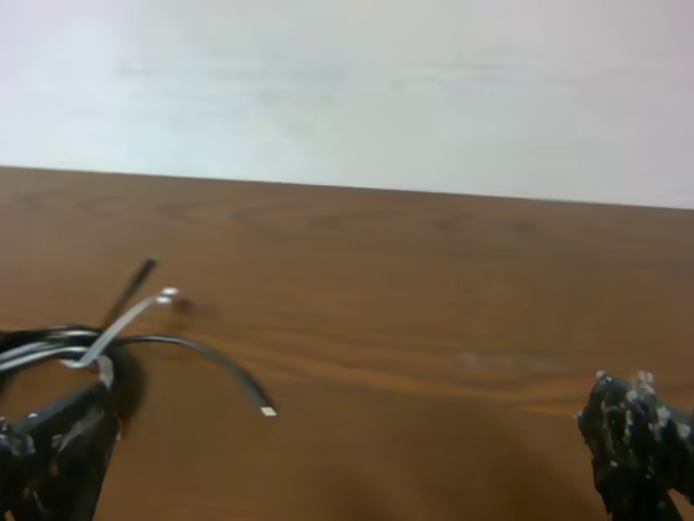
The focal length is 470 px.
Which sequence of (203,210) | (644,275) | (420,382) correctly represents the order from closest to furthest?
(420,382) < (644,275) < (203,210)

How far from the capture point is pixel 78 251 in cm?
48.5

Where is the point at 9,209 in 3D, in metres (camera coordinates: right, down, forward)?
(-0.421, -0.064, 0.574)

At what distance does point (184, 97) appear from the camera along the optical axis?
0.603 metres

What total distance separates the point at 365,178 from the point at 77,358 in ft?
1.307

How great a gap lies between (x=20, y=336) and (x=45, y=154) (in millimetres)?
450

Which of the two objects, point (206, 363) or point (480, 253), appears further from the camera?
point (480, 253)

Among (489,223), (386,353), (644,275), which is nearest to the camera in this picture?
(386,353)

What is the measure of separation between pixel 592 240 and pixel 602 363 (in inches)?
7.62

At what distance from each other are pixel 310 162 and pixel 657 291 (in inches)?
16.21

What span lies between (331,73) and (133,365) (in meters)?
0.395

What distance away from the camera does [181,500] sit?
25.5 cm

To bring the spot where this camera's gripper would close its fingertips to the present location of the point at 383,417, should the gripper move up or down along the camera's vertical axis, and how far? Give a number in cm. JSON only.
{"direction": "down", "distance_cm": 6.6}

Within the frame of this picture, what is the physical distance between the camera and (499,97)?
0.546 meters

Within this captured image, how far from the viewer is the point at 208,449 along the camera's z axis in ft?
0.923

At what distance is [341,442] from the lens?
0.286m

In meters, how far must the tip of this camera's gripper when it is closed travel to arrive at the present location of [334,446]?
0.203

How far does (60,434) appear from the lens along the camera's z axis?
0.080m

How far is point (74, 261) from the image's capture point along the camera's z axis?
0.468m

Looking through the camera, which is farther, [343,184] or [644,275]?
[343,184]

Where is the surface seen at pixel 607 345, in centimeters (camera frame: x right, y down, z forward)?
(19.7, 6.4, 35.5)

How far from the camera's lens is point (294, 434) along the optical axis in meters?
0.290

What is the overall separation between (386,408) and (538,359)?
0.122 meters

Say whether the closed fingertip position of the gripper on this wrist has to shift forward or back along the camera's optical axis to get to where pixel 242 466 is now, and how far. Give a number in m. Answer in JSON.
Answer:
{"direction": "forward", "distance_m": 0.177}

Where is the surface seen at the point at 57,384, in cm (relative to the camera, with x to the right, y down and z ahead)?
(-20.5, 8.7, 32.6)

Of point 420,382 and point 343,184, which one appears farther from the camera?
point 343,184

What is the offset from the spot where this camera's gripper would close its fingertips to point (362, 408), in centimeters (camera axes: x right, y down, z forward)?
(1.2, 6.2, 21.2)
